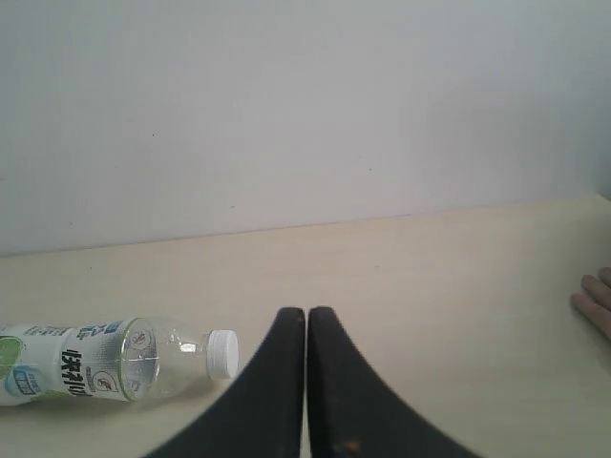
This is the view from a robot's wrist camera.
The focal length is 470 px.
the surface at column 31, row 258 ↔ the surface at column 177, row 79 distance (centimeters) = 35.5
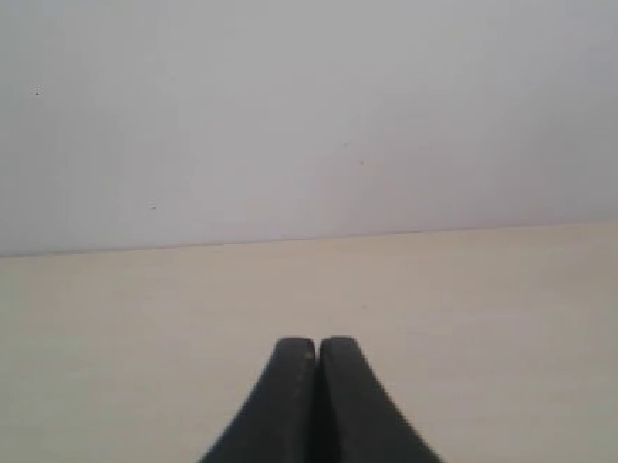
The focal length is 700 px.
the surface at column 4, row 233 ↔ the surface at column 607, row 67 distance (centimeters) = 59.9
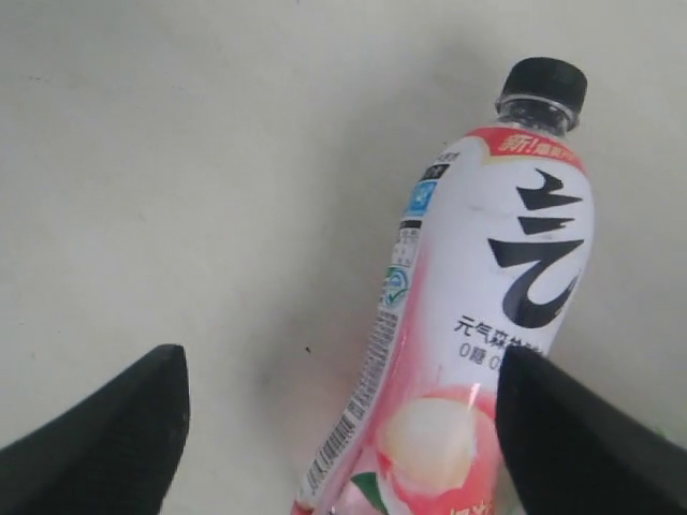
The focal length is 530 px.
the surface at column 346, row 429 ↔ the surface at column 337, row 415 distance (centimeters) = 5.3
